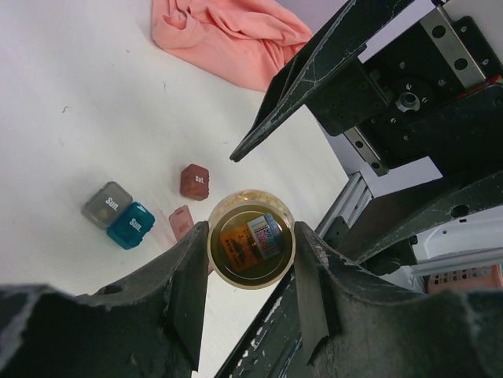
<question>Ignore everything else; how wide is the grey box located at (105, 206)? Say it as you would aloud.</question>
<answer>Three centimetres</answer>
<question>Ignore everything else; how wide is the red box located at (194, 183)? Say it as you would aloud.</question>
<answer>Three centimetres</answer>
<question>Ignore everything else; how wide is the teal box located at (128, 231)? Say it as you would aloud.</question>
<answer>Three centimetres</answer>
